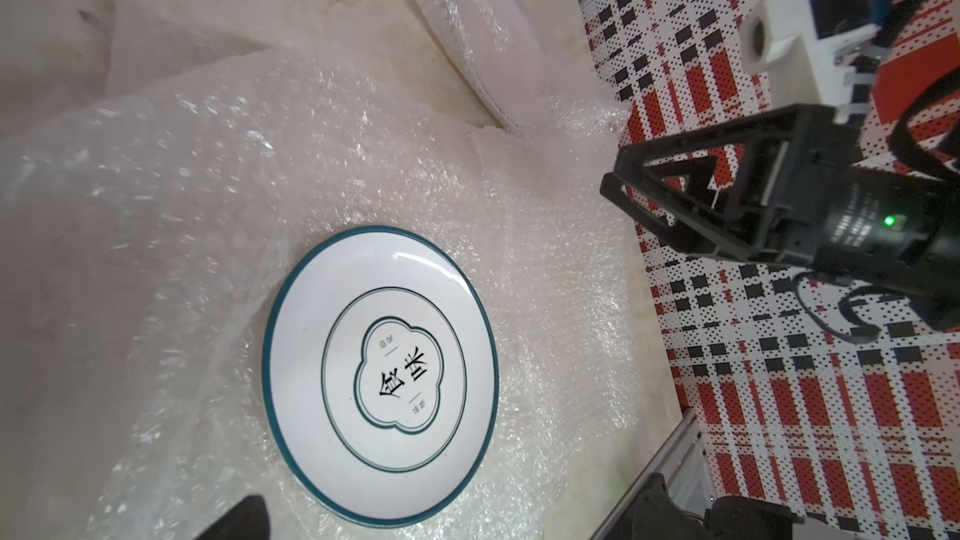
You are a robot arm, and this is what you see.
Aligning the TCP with the bubble wrap at (x=105, y=243) requires a shift to the left.
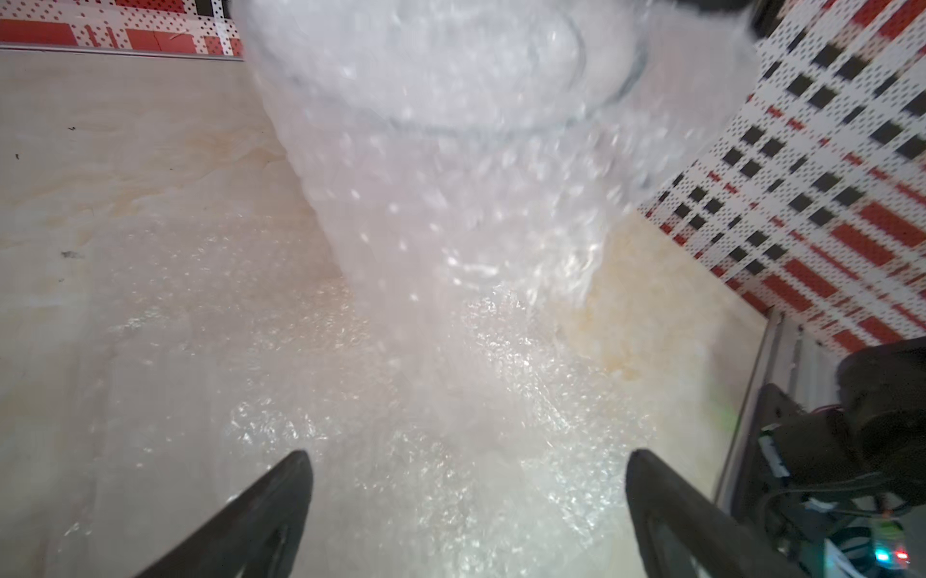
Aligning the TCP with the bubble wrap at (x=217, y=364) requires a shift to the left.
